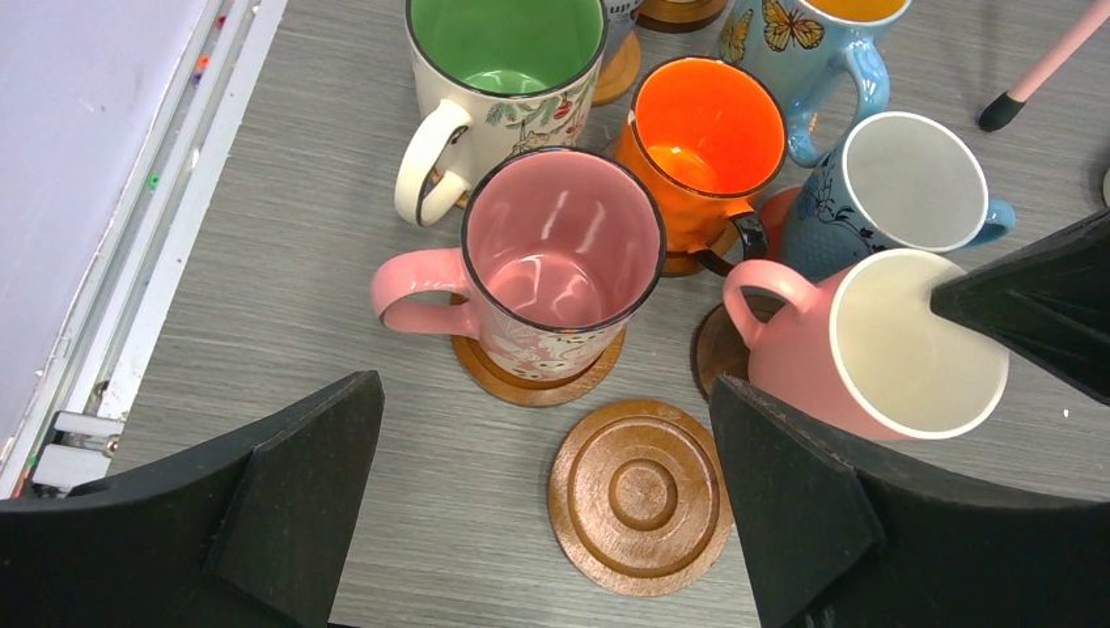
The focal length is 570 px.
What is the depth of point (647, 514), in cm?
32.5
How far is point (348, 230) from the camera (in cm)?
36.0
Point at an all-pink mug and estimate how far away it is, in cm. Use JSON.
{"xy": [553, 268], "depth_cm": 34.2}
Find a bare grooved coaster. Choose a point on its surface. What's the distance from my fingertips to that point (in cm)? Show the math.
Where the fingertips would meet: pixel (542, 385), depth ≈ 14.9 cm
Bare grooved coaster: pixel (638, 497), depth ≈ 32.7 cm
Forward = object depth − fingertip depth = 32.7 − 14.9 = 17.8 cm
Right of the fingertips ≈ 5.1 cm
Down from the fingertips ≈ 8.7 cm
Distance = √(forward² + right² + down²) = √(17.8² + 5.1² + 8.7²) = 20.5 cm
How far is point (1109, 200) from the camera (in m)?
0.429
